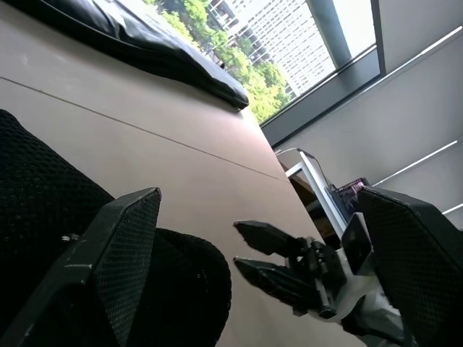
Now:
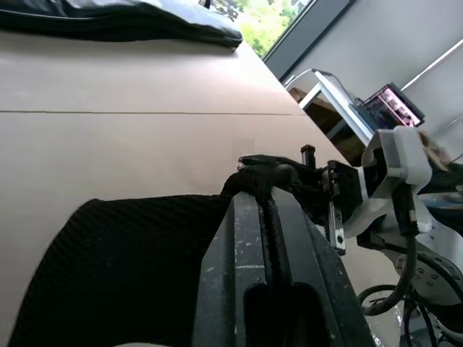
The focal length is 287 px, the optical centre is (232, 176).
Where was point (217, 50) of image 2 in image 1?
[226, 106]
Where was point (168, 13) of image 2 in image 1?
[197, 63]
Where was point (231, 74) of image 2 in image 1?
[235, 129]
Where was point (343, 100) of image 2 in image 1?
[320, 182]
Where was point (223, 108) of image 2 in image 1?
[225, 155]
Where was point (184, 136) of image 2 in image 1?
[190, 167]
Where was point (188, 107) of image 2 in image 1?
[197, 144]
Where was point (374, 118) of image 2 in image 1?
[345, 206]
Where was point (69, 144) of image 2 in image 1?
[95, 140]
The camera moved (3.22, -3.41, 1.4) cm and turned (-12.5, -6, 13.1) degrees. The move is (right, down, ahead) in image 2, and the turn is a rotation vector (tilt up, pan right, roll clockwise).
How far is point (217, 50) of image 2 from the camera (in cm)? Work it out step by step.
In image 1: (226, 106)
Lens distortion: small
With the camera's turn undone = (226, 106) rotated by (12.5, 6, -13.1) degrees = (232, 35)
Parallax in x = 232 - 217 = 15 px
Pixels from centre = 232 - 232 = 0 px
Depth = (focal length × move right - pixels from centre × move ahead) / parallax = (287 × 3.22 - 0 × 1.4) / 15 = (924.14 - 0) / 15 = 924.14 / 15 = 61.6 cm
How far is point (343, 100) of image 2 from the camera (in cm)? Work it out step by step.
In image 1: (320, 182)
Lens distortion: small
With the camera's turn undone = (320, 182) rotated by (12.5, 6, -13.1) degrees = (349, 93)
Parallax in y = 93 - 100 = -7 px, too small to triangulate
Estimated depth ≈ 136.4 cm
